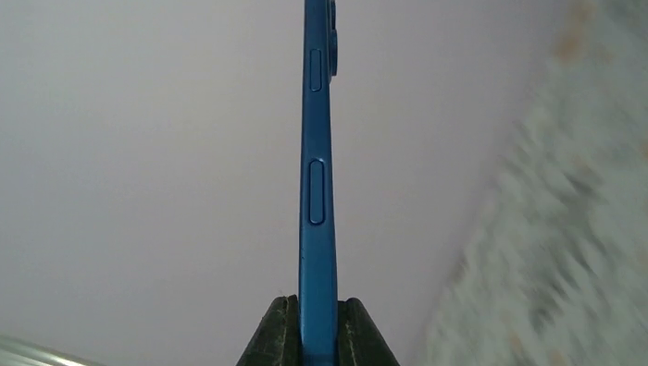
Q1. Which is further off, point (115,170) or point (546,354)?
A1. point (115,170)

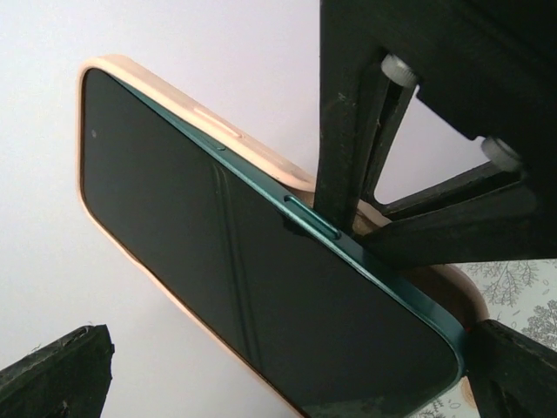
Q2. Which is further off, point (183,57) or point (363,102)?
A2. point (183,57)

